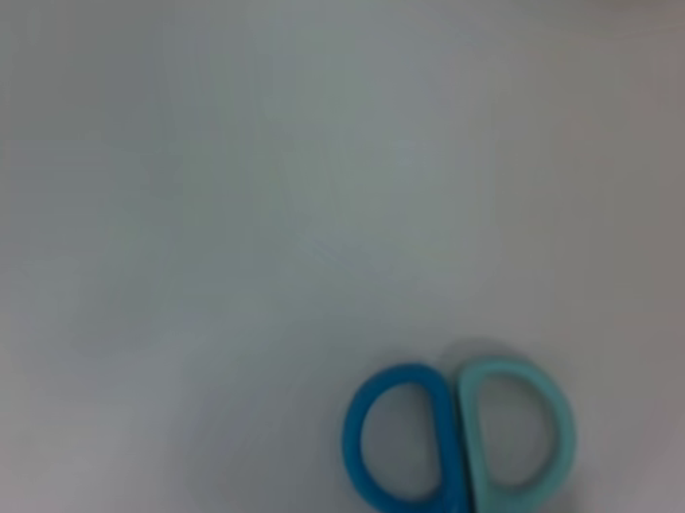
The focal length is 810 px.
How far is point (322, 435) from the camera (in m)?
0.193
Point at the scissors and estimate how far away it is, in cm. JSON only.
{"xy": [494, 506], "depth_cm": 18.5}
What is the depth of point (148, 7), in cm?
21.0
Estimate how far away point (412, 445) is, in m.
0.193
